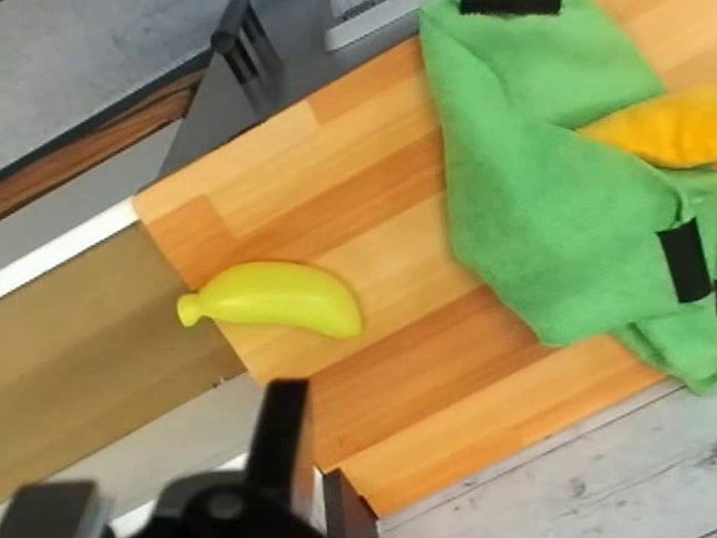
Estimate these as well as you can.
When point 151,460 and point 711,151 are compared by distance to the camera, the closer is point 711,151.
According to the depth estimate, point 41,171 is 78.7 centimeters from the camera.
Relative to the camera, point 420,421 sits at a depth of 54.5 centimeters.
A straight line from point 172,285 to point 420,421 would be 18.8 centimeters long.
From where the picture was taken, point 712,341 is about 49.2 centimeters away.
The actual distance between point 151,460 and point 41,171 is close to 30.0 centimeters.
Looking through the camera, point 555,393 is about 53.8 centimeters away.
